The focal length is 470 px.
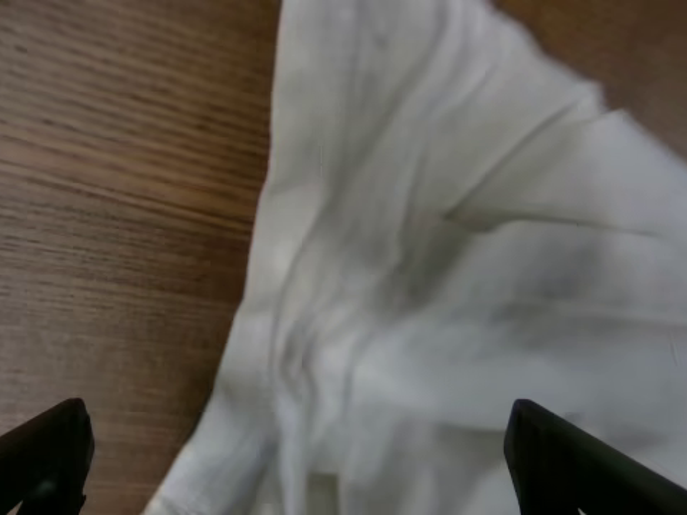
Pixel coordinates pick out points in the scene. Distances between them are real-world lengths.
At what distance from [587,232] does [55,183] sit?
155 mm

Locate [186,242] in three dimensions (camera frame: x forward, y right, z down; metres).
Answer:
(0.123, -0.043, -0.004)

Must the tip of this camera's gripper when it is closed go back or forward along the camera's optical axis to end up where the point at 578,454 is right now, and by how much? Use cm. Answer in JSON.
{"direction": "back", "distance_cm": 2.0}

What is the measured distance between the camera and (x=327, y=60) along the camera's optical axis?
0.118 metres

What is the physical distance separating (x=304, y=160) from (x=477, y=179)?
0.167 feet

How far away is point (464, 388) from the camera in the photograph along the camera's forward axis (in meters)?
0.160

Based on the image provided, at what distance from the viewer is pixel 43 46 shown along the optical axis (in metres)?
0.101

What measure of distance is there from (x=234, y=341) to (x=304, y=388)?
0.028m

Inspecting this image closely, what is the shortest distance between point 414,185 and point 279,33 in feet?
0.176

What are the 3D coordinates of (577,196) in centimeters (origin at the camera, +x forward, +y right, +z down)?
(14.7, 7.1, -1.9)

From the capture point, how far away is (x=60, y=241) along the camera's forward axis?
0.377 ft

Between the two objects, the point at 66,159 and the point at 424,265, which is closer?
the point at 66,159

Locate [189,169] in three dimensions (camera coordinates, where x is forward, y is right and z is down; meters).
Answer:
(0.118, -0.040, -0.023)

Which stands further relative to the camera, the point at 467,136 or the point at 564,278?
the point at 564,278

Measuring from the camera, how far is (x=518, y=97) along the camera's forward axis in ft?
0.437

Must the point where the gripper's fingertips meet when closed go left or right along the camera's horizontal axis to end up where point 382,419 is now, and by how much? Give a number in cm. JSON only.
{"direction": "right", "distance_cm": 2.2}

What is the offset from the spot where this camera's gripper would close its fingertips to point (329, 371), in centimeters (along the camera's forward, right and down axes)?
(5.1, 0.5, 0.2)

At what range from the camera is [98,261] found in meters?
0.119

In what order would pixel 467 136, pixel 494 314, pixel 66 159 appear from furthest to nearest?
pixel 494 314 > pixel 467 136 > pixel 66 159

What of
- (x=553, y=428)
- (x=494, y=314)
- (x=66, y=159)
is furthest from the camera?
(x=494, y=314)

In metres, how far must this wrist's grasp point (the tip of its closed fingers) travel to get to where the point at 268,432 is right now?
0.059

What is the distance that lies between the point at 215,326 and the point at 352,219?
0.050 m

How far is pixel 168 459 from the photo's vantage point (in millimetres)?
143

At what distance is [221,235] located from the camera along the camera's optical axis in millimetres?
125

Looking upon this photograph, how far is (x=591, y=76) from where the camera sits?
0.136 metres

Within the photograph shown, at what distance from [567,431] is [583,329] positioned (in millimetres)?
96

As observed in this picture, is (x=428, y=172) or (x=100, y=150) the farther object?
(x=428, y=172)
